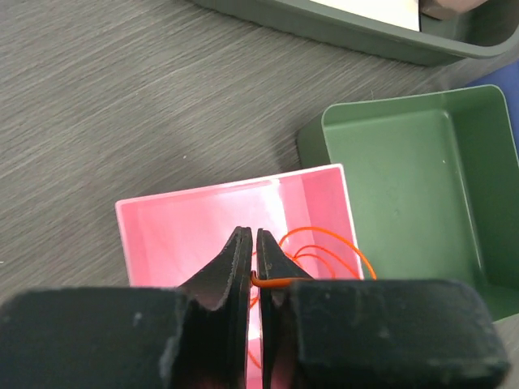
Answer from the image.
Compared with the right side of the image, does the left side show more or less of the pink box at 173,231? Answer: more
Suppose a sheet of paper hides the photo's left half. Would most of the pink box at 173,231 be hidden? Answer: yes
